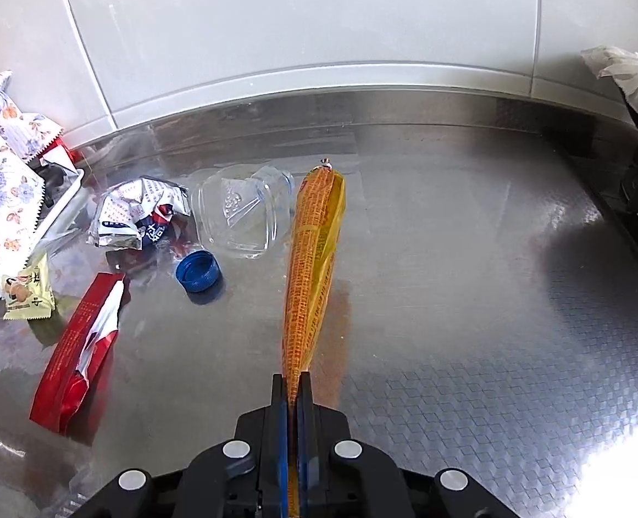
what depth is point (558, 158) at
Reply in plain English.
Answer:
The camera sees point (558, 158) at a depth of 344 mm.
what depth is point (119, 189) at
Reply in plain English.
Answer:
The camera sees point (119, 189) at a depth of 259 mm.
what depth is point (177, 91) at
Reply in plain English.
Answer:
The camera sees point (177, 91) at a depth of 386 mm.
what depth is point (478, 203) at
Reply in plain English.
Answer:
The camera sees point (478, 203) at a depth of 284 mm.
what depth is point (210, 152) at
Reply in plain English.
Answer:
The camera sees point (210, 152) at a depth of 407 mm.
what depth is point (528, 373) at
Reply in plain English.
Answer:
The camera sees point (528, 373) at a depth of 170 mm.
